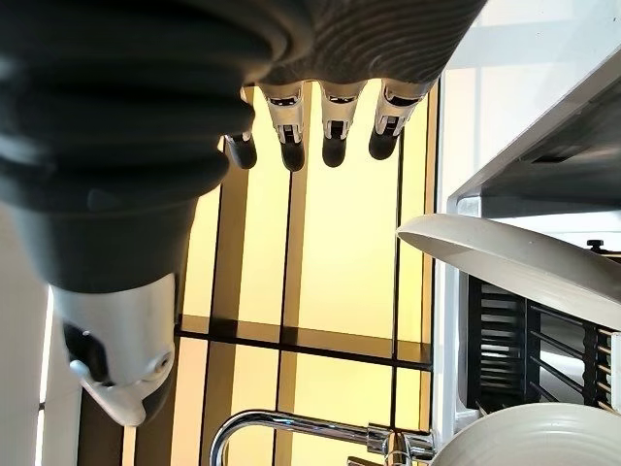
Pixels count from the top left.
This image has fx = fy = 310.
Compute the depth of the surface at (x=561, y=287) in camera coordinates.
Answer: 273 mm
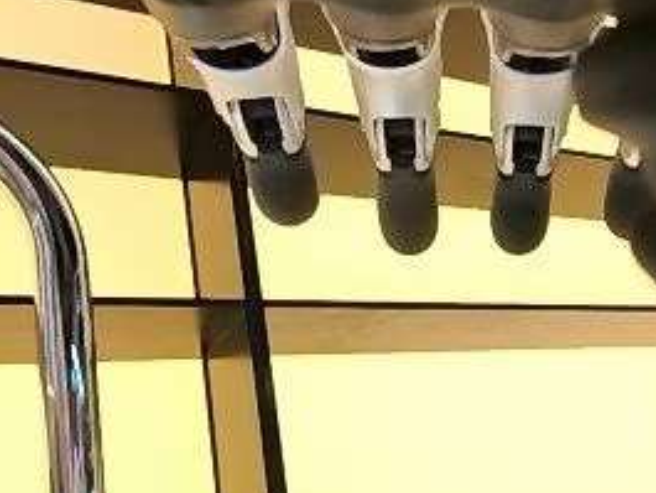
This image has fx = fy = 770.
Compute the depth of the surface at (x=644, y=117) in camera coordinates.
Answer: 64 mm
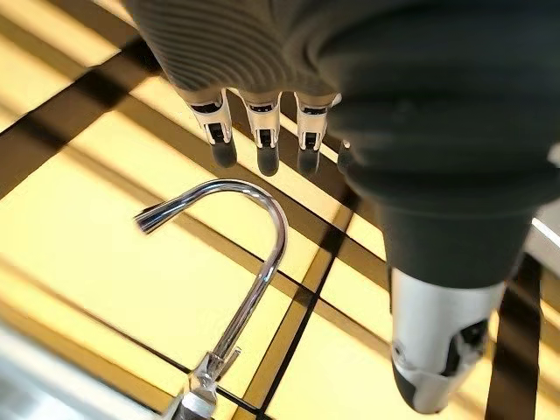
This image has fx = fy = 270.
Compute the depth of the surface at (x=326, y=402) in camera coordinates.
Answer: 636 mm
